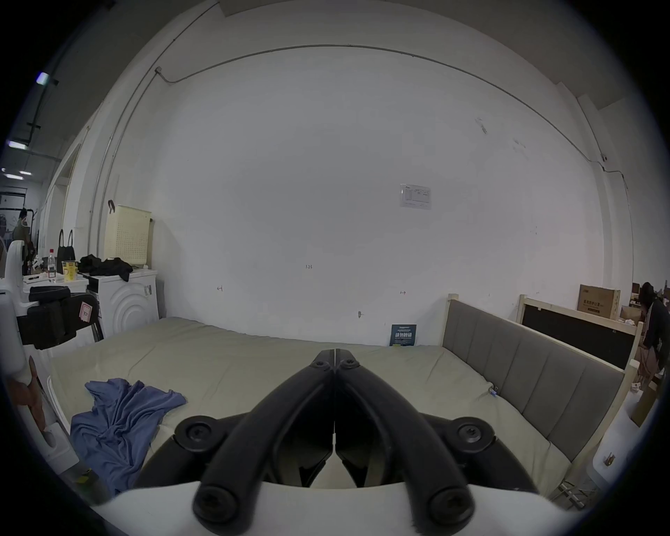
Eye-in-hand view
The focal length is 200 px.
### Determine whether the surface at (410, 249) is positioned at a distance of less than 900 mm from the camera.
nope

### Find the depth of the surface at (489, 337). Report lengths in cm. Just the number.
68.8

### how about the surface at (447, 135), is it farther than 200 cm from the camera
nope

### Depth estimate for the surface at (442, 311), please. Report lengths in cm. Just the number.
122.1

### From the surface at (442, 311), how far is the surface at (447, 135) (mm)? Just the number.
1348

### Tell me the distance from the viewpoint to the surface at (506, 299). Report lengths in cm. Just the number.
120.3

